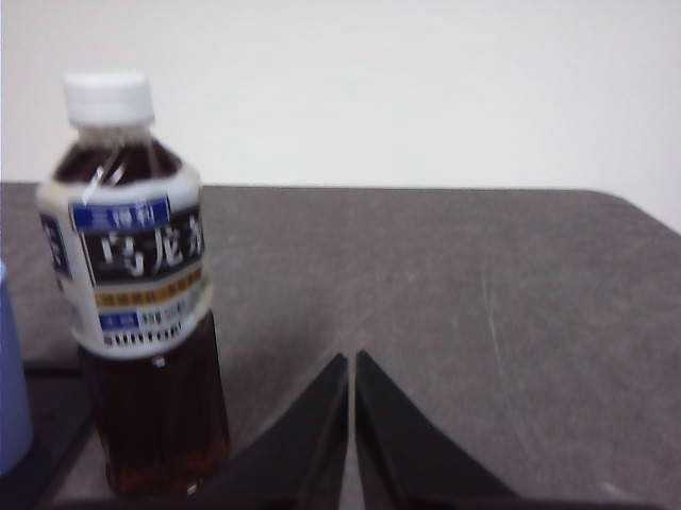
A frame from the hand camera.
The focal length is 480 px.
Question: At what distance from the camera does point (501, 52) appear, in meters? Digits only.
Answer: 0.655

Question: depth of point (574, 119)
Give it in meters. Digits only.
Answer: 0.695

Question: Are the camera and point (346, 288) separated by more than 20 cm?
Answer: Yes

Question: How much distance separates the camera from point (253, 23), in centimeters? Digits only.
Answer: 63.6

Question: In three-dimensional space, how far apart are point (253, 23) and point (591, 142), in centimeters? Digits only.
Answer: 50.7

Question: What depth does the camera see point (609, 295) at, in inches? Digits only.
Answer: 18.2

